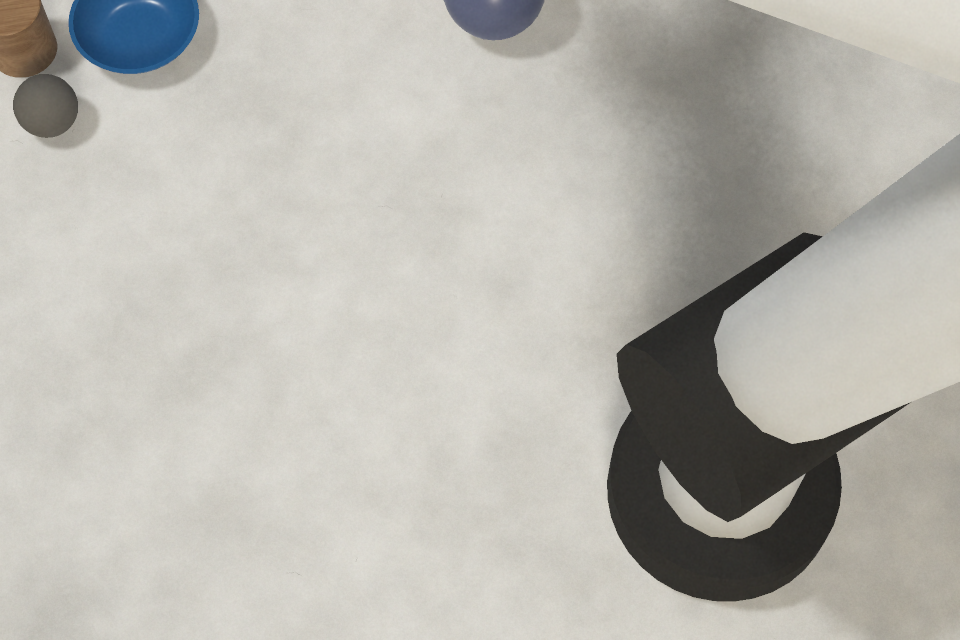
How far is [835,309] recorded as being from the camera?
0.642 meters

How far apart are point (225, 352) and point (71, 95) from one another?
0.635 ft

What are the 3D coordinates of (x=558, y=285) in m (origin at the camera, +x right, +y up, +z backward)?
(0.048, 0.021, -1.060)

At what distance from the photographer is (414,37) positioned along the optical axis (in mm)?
1133

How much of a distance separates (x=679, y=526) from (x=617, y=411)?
9.4 centimetres

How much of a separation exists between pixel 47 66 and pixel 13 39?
0.145ft

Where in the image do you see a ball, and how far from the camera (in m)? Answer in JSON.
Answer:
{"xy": [45, 105], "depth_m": 1.068}

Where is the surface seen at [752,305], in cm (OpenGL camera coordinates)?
(11.8, 0.6, -74.9)

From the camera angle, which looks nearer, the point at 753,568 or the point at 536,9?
the point at 753,568

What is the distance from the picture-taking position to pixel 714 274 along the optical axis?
3.487 feet

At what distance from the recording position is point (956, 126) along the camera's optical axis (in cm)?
110.6

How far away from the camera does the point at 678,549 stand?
95.5 centimetres

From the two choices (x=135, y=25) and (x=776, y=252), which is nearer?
(x=776, y=252)

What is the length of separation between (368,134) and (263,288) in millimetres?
125

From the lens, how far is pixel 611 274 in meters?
1.063

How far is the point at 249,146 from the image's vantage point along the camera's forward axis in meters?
1.099

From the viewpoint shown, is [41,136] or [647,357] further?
[41,136]

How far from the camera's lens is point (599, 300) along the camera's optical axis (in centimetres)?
105.6
